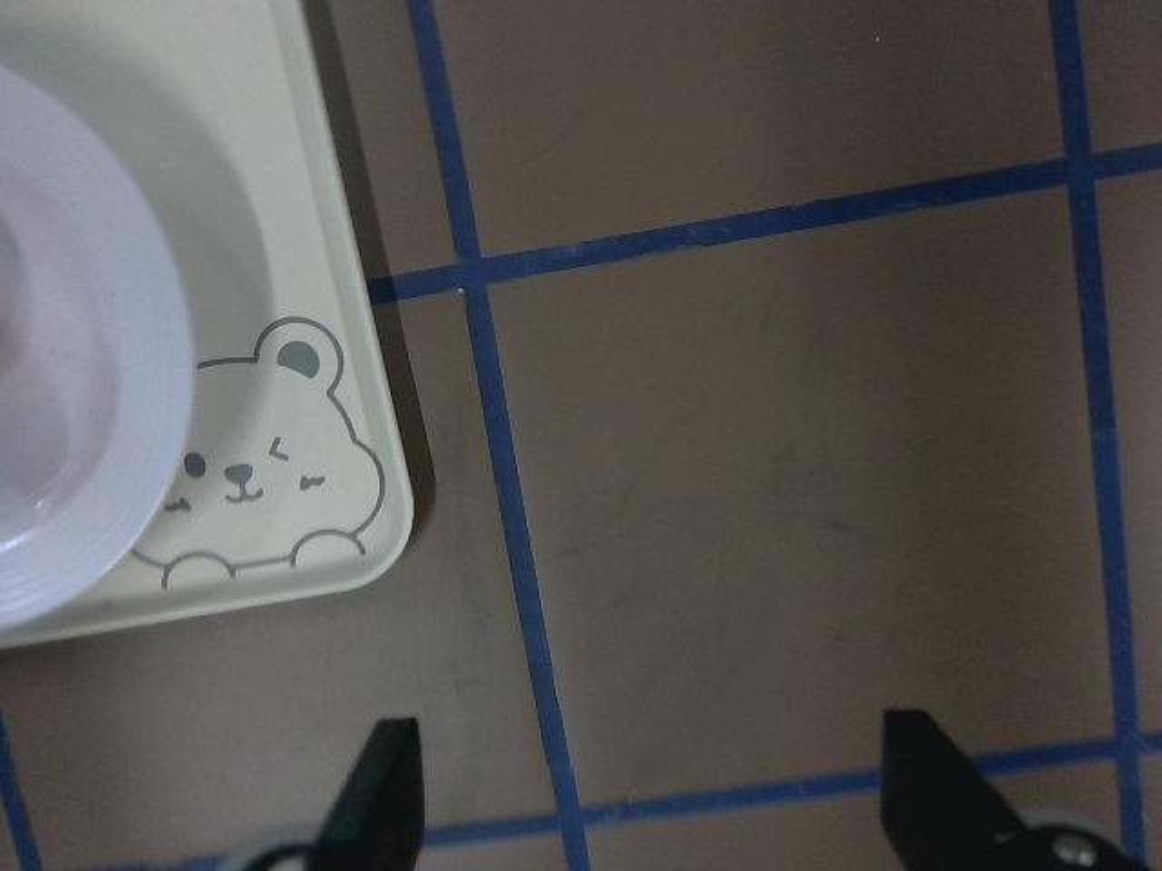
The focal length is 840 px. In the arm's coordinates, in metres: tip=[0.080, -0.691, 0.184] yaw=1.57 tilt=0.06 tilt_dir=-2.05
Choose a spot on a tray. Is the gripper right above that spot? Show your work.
Tray: at (287, 503)
Where the gripper would land: (638, 547)
Offset right in the picture ≈ -0.144 m
Offset up in the picture ≈ 0.020 m
Picture right, in the arm's axes = (cos(yaw), sin(yaw)) = (cos(1.57), sin(1.57)) = (0.001, 1.000)
Picture up, in the arm's axes = (-sin(yaw), cos(yaw)) = (-1.000, 0.001)
Move = offset right × picture right + offset up × picture up = -0.144 × (0.001, 1.000) + 0.020 × (-1.000, 0.001) = (-0.020, -0.144) m
Target = tip + move = (0.080, -0.691) + (-0.020, -0.144) = (0.060, -0.835) m
Distance to move = √((-0.020)² + (-0.144)²) = 0.145 m
Lined up (within 0.02 m)? 0.145 ≥ 0.02, so no
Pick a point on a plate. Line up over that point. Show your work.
Plate: at (95, 318)
Where the gripper would land: (638, 547)
Offset right in the picture ≈ -0.217 m
Offset up in the picture ≈ 0.098 m
Picture right, in the arm's axes = (cos(yaw), sin(yaw)) = (cos(1.57), sin(1.57)) = (0.001, 1.000)
Picture up, in the arm's axes = (-sin(yaw), cos(yaw)) = (-1.000, 0.001)
Move = offset right × picture right + offset up × picture up = -0.217 × (0.001, 1.000) + 0.098 × (-1.000, 0.001) = (-0.098, -0.217) m
Target = tip + move = (0.080, -0.691) + (-0.098, -0.217) = (-0.018, -0.908) m
Distance to move = √((-0.098)² + (-0.217)²) = 0.238 m
Lined up before the move (within 0.02 m)? 0.238 ≥ 0.02, so no
